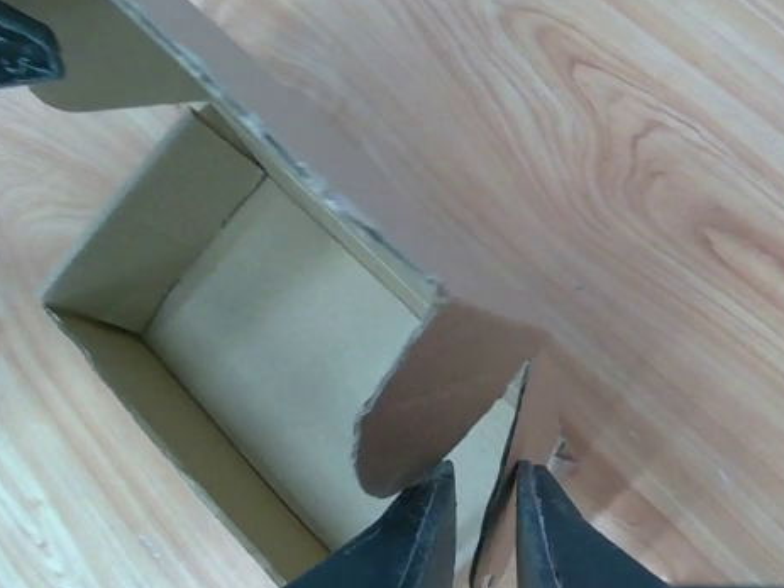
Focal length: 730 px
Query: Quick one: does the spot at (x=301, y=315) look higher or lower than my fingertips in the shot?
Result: Higher.
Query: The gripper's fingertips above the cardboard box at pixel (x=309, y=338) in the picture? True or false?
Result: False.
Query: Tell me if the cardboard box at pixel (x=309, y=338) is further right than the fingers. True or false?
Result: false
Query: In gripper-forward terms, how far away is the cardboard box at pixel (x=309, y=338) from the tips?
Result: 12 cm.
